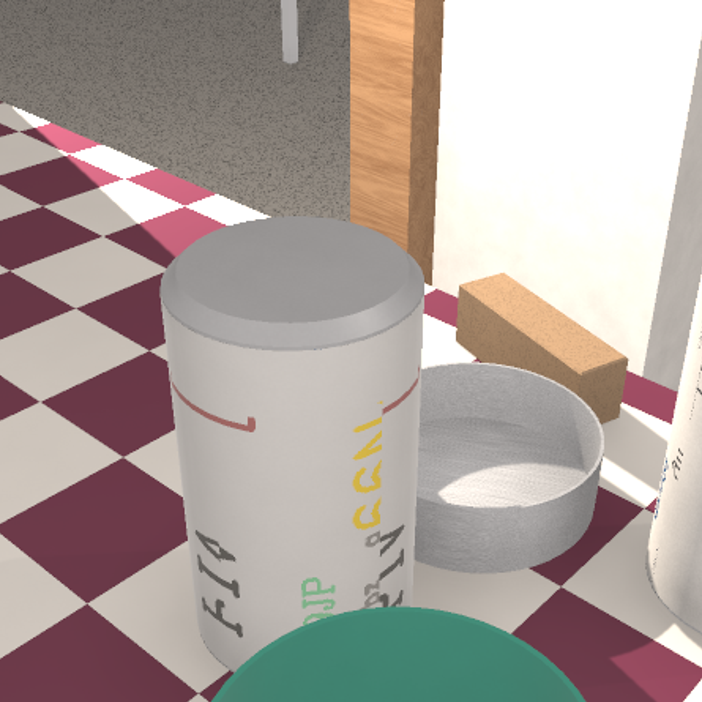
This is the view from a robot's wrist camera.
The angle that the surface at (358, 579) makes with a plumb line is 0 deg.
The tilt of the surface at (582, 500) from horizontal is 89 deg.
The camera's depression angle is 32 deg.
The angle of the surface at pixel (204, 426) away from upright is 0 deg.
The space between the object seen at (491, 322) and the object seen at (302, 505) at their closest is 4.1 in.
